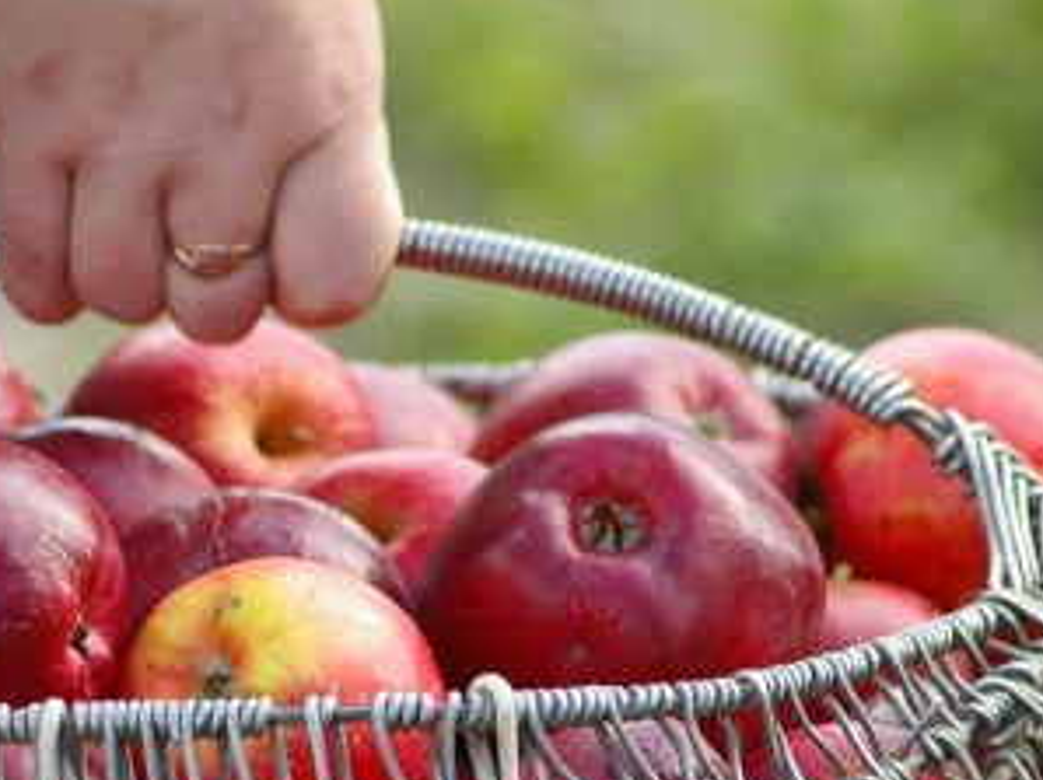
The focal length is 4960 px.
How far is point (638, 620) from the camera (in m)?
0.95
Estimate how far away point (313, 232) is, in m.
0.96
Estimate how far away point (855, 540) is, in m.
1.06
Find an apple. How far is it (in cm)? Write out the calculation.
Location: (621, 564)
Edges: (421, 575), (817, 557)
Span in pixels = √((817 - 421)² + (575 - 557)²) = 396 px
Physical span ≈ 7.7 cm
Depth = focal length · physical span / span in pixels = 4960 · 7.7 / 396 = 96.4 cm
